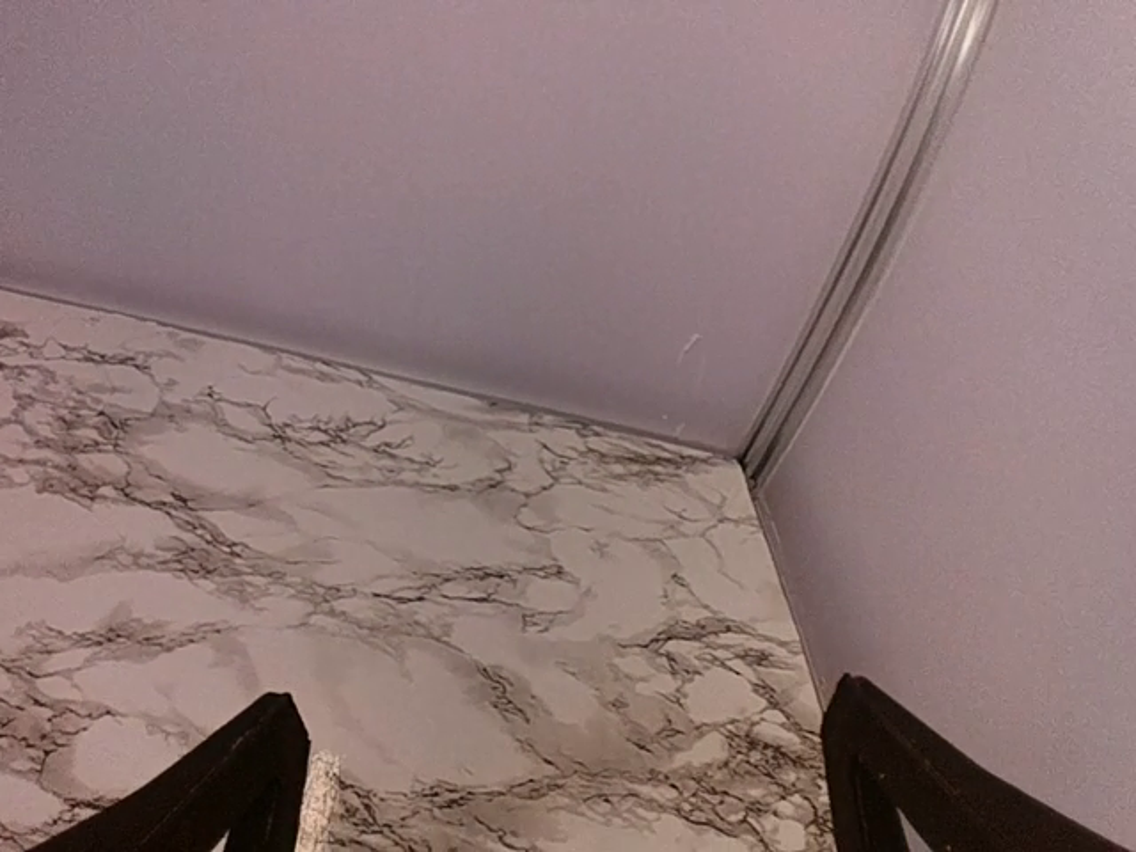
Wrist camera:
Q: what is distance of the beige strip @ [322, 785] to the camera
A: 235 millimeters
